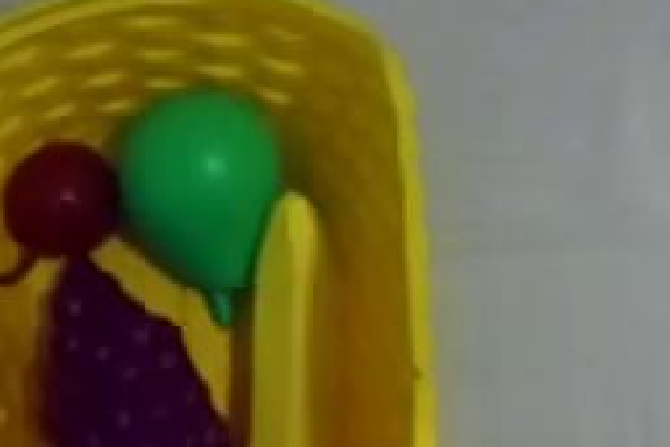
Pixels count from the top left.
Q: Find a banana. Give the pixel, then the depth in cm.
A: column 282, row 385, 37.8 cm
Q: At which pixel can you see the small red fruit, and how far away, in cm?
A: column 61, row 195, 42.6 cm
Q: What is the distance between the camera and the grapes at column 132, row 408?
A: 39.0 cm.
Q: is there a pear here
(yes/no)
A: Yes.
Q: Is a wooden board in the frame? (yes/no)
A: No.
